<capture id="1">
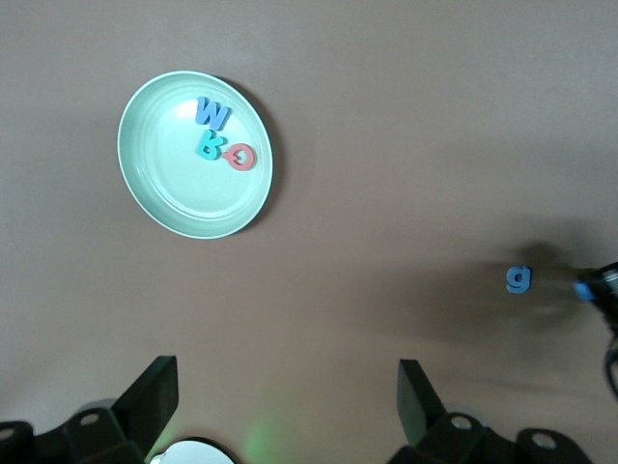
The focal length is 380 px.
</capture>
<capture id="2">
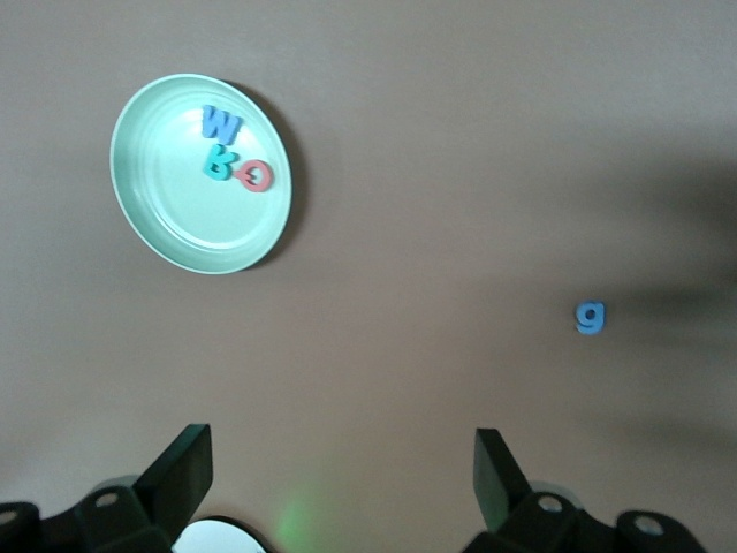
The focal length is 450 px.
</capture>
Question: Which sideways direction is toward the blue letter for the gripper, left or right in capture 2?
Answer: left

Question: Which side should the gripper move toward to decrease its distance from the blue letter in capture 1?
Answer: left

